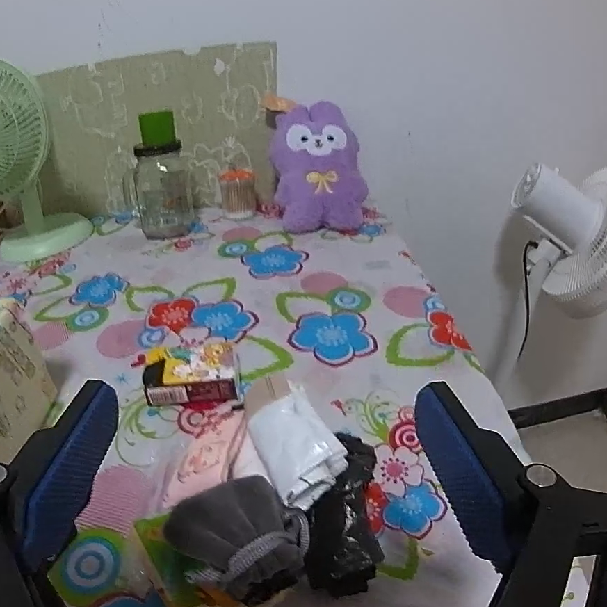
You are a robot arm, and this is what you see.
With an aperture of 30 cm, is the gripper wide enough for the purple plush? (yes/no)
yes
Toward which side of the frame must the purple plush be moved to get to the white floor fan? Say left or right.
right
